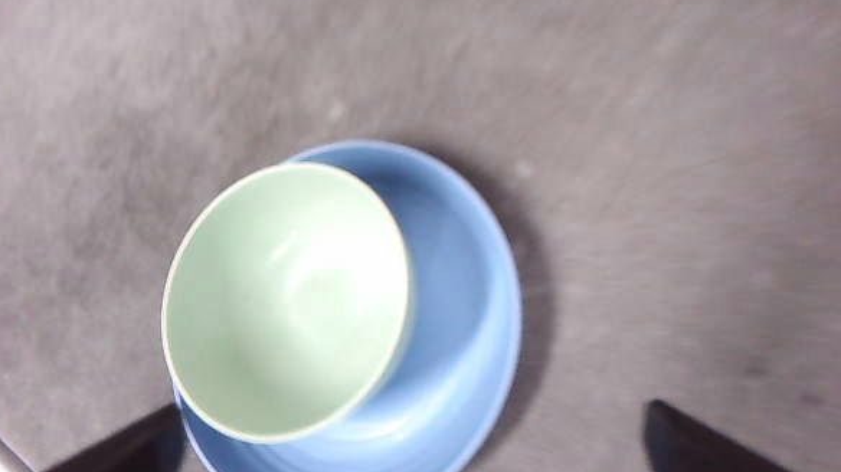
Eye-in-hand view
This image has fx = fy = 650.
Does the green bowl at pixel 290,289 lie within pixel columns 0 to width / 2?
yes
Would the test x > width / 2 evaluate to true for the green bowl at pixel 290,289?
no
